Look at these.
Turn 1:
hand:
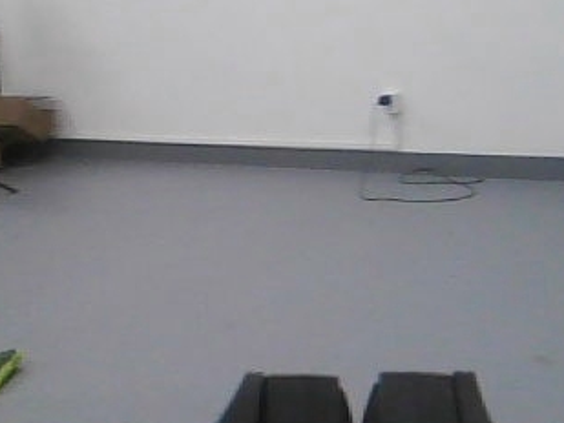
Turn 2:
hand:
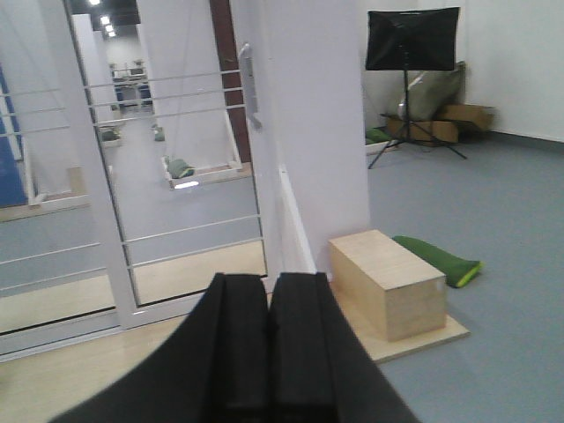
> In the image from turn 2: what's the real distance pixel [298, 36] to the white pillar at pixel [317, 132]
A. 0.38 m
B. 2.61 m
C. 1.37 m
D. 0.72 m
A
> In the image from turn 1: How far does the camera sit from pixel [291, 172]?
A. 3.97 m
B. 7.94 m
A
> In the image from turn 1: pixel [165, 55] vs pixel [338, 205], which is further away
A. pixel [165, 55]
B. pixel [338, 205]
A
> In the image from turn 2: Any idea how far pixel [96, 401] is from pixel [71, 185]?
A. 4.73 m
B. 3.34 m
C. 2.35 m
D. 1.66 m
D
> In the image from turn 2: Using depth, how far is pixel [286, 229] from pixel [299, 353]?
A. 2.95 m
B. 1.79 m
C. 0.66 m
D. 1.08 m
B
